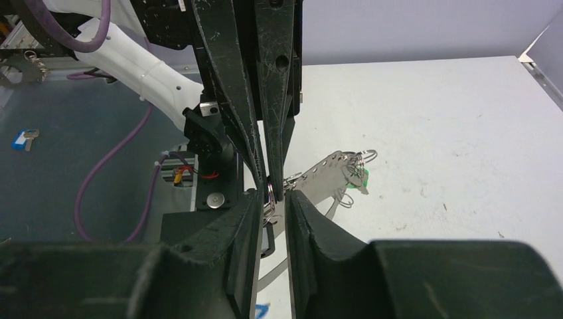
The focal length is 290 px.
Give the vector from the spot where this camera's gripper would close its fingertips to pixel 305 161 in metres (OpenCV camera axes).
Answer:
(0.051, -0.013, 0.397)

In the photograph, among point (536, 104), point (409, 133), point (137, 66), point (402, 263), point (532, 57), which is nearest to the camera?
point (402, 263)

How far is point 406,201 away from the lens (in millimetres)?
503

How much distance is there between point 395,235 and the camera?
18.52 inches

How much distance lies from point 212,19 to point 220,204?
1.208ft

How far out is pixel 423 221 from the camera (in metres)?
0.483

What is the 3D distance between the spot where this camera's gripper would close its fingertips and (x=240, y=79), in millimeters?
68

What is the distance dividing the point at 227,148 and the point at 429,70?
54.7 cm

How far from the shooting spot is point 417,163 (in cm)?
54.9

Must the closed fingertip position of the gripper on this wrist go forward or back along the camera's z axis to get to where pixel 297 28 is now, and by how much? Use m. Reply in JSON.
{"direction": "forward", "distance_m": 0.030}

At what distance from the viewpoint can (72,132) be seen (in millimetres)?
575

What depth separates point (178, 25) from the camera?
0.881 feet

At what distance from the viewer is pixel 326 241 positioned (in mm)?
79

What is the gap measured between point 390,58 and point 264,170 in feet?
2.274

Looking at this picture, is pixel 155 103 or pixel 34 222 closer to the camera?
pixel 155 103

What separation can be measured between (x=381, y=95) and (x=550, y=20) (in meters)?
0.461

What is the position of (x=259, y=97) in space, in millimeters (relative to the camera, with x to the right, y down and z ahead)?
(-12, -37, 174)

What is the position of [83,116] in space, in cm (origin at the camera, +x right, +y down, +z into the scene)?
(-41.1, -8.9, 59.8)

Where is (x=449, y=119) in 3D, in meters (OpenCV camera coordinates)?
(0.364, -0.085, 0.614)

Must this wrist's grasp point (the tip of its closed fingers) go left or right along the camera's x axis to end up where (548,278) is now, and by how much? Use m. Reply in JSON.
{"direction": "right", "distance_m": 0.033}

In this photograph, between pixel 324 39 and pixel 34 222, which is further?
pixel 324 39

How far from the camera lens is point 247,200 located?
124 mm

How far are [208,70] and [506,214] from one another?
0.555 meters

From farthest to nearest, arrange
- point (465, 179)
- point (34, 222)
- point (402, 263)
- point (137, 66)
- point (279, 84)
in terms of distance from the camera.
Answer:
1. point (465, 179)
2. point (34, 222)
3. point (137, 66)
4. point (279, 84)
5. point (402, 263)

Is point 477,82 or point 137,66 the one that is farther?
point 477,82

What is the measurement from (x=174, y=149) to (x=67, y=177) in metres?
0.194

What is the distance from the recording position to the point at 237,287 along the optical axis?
74 mm
